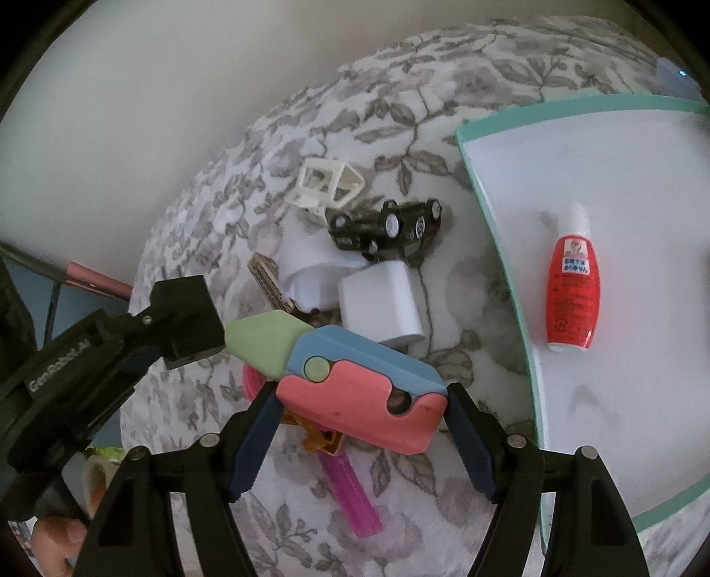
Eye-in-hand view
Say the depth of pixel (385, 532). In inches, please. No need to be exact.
5 in.
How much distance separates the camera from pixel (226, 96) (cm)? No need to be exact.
34 cm.
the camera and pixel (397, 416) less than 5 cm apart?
No.
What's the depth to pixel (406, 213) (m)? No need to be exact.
0.13 m.
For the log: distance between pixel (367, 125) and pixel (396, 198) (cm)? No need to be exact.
10 cm.
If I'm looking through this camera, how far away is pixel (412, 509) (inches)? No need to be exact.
5 in.
